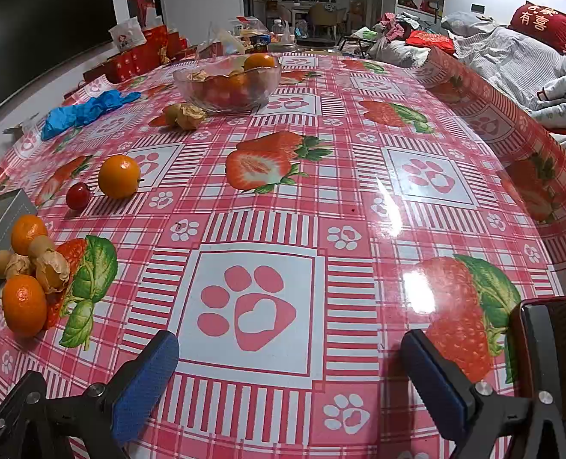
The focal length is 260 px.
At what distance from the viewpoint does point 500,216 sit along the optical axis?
16.0 cm

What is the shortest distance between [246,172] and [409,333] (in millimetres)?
152

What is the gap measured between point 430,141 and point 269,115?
170 millimetres

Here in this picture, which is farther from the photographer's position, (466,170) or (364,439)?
(466,170)

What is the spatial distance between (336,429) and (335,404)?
11mm

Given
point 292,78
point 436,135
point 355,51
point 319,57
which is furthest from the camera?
point 355,51

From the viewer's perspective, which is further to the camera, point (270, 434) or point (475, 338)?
point (475, 338)

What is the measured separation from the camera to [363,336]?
0.358 ft

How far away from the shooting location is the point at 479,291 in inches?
4.69

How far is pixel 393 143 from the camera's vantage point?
0.22 meters

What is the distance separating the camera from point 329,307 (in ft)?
0.39

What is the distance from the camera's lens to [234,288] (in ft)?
0.42

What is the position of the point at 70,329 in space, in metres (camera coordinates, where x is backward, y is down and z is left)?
(-0.110, 0.055, 0.128)

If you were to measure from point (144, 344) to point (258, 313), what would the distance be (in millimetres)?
61

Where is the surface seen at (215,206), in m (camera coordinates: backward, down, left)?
(-0.169, -0.016, 0.044)

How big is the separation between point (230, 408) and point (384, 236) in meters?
0.12

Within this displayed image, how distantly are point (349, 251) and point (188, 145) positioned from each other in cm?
17.7

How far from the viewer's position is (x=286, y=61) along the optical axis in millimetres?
442

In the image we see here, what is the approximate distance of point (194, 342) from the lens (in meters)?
0.11

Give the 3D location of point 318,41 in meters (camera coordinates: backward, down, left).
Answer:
(-0.607, -0.542, -0.095)

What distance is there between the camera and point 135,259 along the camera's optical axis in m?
0.14

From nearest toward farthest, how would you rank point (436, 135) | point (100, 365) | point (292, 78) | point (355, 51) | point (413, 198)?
point (100, 365) → point (413, 198) → point (436, 135) → point (292, 78) → point (355, 51)

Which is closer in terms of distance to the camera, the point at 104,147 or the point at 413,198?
the point at 413,198
